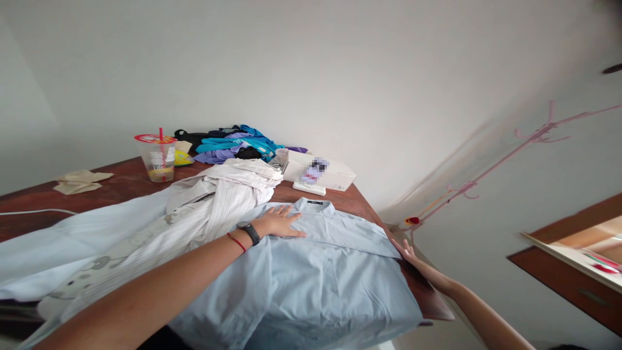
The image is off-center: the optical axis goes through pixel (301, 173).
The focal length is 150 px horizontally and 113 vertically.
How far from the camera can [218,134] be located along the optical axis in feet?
2.70

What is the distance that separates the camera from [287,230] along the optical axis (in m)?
0.38

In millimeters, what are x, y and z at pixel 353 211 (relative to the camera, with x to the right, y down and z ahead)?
(218, 210, 626)

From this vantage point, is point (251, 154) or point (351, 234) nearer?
point (351, 234)

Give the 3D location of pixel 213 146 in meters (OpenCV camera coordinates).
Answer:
(-0.407, -0.160, 0.697)

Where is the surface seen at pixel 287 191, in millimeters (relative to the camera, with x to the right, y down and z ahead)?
(-56, 102, 615)

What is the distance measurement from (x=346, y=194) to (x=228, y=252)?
61.3 cm

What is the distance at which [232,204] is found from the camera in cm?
38.7

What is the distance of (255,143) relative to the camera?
82.0 cm

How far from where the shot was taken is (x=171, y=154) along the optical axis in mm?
444

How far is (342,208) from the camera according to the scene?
625 millimetres

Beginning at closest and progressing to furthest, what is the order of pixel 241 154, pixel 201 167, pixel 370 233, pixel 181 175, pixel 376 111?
pixel 370 233, pixel 181 175, pixel 201 167, pixel 241 154, pixel 376 111

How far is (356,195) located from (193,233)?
0.69 metres

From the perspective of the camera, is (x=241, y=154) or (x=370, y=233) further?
(x=241, y=154)

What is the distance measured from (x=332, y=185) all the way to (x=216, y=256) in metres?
0.57

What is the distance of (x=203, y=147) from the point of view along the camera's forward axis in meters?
0.69

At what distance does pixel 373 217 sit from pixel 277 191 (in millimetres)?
427

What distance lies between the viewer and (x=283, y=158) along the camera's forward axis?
0.80 metres

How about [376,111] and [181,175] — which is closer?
[181,175]

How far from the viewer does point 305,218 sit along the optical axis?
1.590 ft

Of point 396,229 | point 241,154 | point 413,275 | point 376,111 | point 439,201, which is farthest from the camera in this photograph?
point 396,229

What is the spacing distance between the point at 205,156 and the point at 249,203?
0.43 metres

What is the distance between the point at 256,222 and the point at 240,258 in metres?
0.09
